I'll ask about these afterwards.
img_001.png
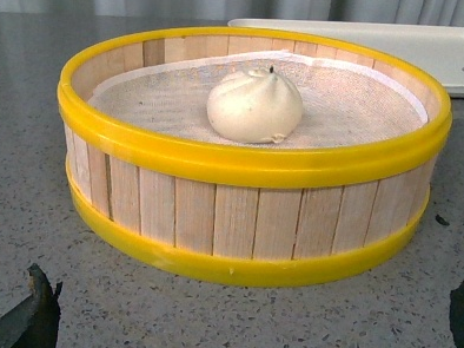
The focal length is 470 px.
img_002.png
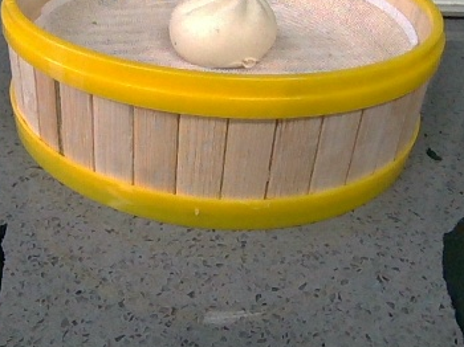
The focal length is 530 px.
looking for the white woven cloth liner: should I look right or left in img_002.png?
left
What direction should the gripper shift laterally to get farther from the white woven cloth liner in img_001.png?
left
